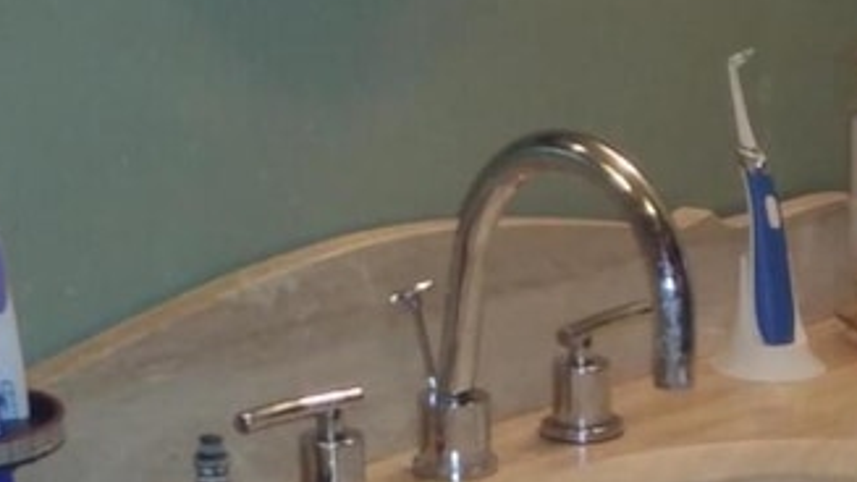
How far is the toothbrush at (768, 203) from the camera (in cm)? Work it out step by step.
Edges: (747, 51), (777, 353)
Physical size parallel to the image plane ≈ 17.3 cm
Size in pixels = √((777 − 747)² + (353 − 51)²) = 303 px
Focal length ≈ 2710 px
Distance from the camera = focal length × physical size ÷ size in pixels = 2710 × 17.3 ÷ 303 = 154.7 cm
